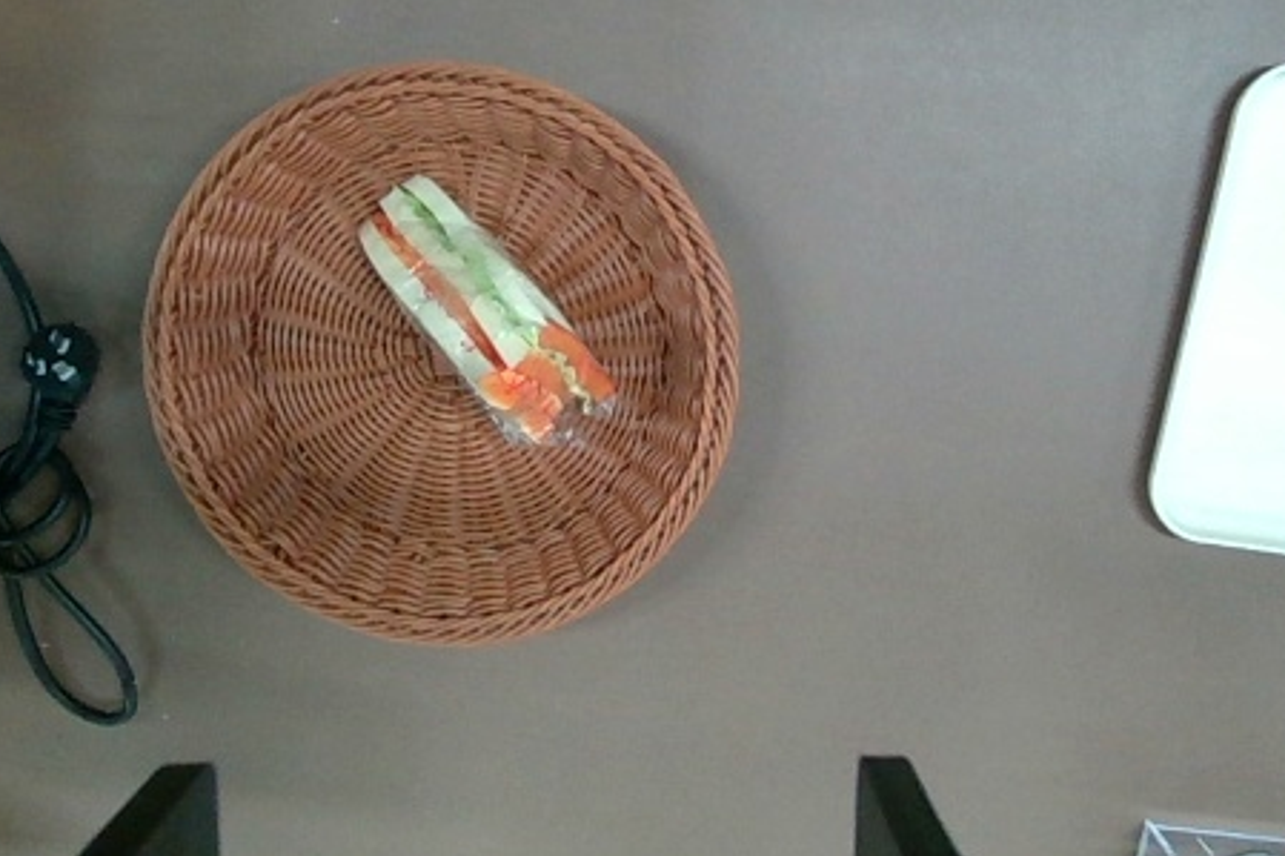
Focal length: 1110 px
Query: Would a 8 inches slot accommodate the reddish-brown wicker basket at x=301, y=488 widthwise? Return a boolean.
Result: False
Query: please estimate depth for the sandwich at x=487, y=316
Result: Roughly 53.2 centimetres.
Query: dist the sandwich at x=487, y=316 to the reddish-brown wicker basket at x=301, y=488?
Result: Approximately 14.5 centimetres.
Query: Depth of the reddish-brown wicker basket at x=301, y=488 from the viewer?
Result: Looks like 57.8 centimetres.
